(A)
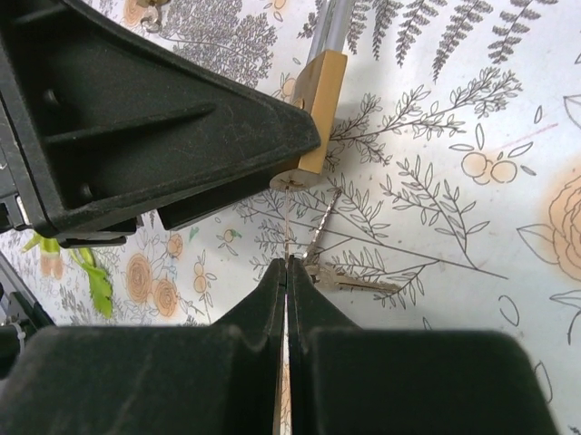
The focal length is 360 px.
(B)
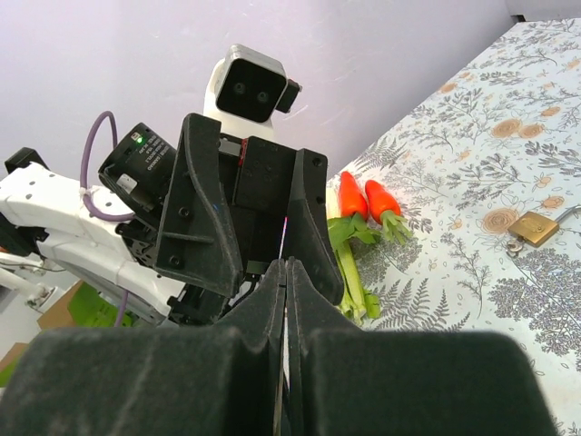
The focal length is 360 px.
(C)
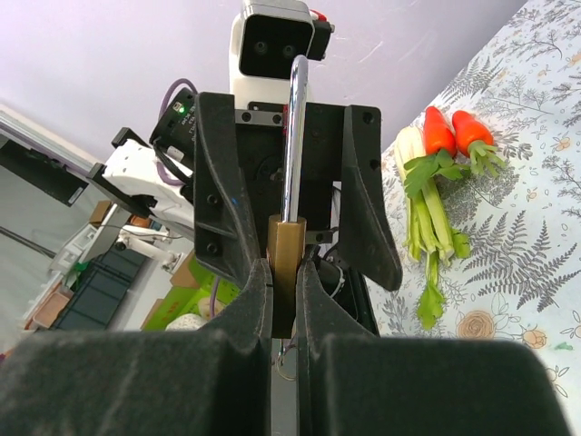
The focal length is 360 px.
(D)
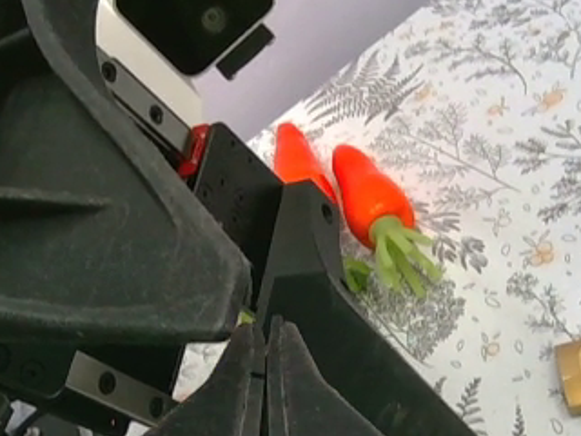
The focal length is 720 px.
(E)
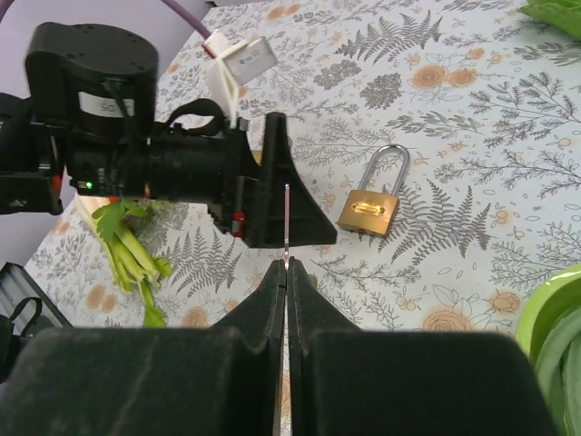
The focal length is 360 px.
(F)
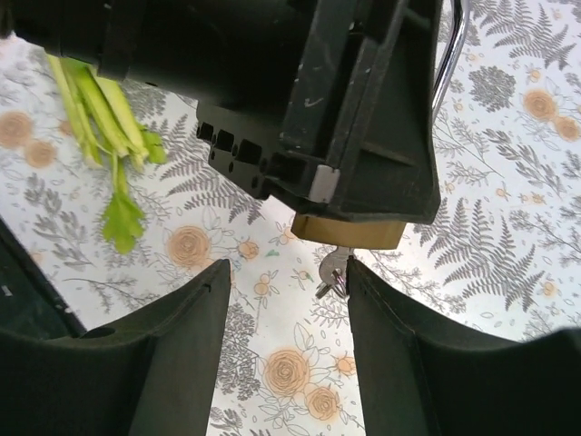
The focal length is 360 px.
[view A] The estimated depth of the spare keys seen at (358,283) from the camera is 16.3 cm.
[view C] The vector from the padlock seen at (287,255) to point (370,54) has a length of 67.5 cm.
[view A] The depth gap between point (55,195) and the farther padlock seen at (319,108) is 2.9 cm.
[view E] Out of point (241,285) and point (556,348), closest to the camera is point (556,348).
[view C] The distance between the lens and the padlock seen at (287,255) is 13.3 cm.
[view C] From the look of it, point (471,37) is 67.6 cm from the camera.
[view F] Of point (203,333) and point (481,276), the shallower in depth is point (203,333).
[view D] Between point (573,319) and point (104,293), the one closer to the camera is point (104,293).
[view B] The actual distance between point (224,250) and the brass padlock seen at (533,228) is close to 35.7 cm.
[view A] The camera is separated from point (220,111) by 11.5 cm.
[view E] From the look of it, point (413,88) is 45.1 cm from the camera.
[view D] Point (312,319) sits 20.6 cm from the camera.
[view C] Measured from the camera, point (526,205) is 38.4 cm away.
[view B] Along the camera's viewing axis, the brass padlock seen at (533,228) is 37.5 cm out.
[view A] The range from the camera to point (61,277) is 38.6 cm.
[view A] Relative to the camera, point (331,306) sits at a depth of 9.5 cm.
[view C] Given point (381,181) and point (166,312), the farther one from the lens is point (166,312).
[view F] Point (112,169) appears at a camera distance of 34.9 cm.
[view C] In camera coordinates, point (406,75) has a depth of 71.4 cm.
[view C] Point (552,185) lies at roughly 37.1 cm from the camera.
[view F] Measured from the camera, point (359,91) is 9.3 cm away.
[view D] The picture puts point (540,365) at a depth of 36.4 cm.
